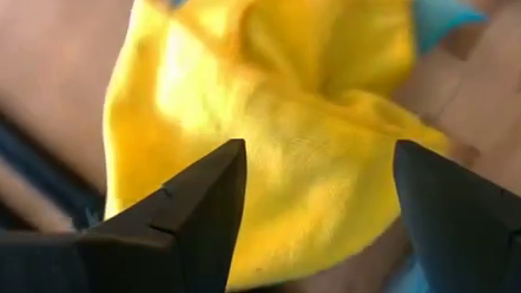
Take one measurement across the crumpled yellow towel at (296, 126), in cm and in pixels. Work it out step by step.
Actual size ~ 17.1 cm
Endpoints: (104, 129), (427, 124)
Apparent size = sqrt((427 - 104)**2 + (129 - 124)**2) = 323 px
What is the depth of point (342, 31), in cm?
20.6
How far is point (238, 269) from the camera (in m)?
0.189
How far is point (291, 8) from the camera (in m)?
0.206
